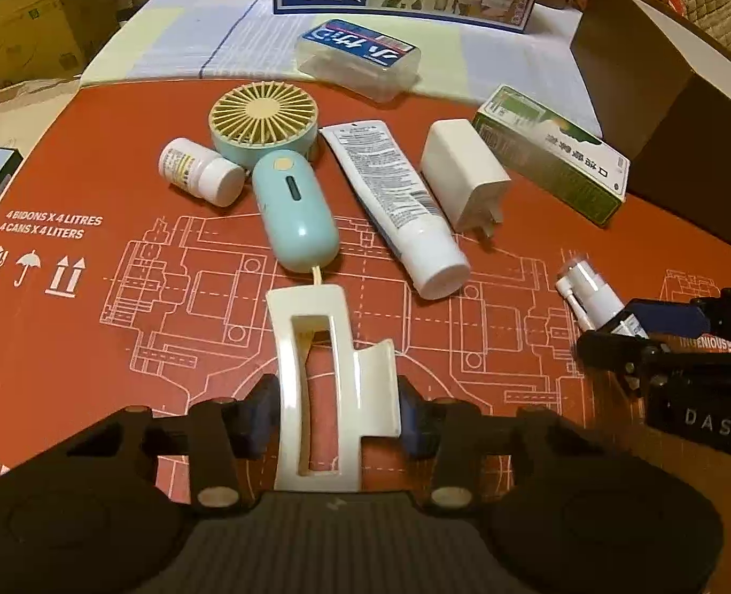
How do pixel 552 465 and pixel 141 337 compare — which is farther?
pixel 141 337

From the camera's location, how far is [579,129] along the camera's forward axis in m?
0.24

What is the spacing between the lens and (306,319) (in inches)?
5.89

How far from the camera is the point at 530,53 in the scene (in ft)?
1.10

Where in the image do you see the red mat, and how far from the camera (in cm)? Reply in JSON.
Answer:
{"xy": [80, 321], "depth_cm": 17.0}

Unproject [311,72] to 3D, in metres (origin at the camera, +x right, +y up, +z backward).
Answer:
(-0.038, 0.170, -0.268)

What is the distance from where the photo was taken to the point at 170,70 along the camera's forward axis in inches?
10.43

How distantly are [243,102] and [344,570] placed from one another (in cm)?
22.9

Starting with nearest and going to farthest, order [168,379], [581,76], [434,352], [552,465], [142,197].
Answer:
[552,465], [168,379], [434,352], [142,197], [581,76]

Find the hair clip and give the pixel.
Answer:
(328,380)

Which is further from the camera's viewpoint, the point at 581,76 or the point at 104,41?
the point at 104,41

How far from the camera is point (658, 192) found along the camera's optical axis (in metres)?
0.25

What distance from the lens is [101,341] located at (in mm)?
167

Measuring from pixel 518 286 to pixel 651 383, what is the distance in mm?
97

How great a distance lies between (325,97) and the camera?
10.46 inches

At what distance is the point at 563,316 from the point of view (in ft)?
0.67

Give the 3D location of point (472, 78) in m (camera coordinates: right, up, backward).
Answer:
(0.094, 0.183, -0.294)

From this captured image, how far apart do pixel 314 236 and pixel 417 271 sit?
0.05 metres

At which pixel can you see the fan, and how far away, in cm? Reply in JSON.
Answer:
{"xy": [283, 177], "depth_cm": 18.4}

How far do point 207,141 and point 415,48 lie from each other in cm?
16.7
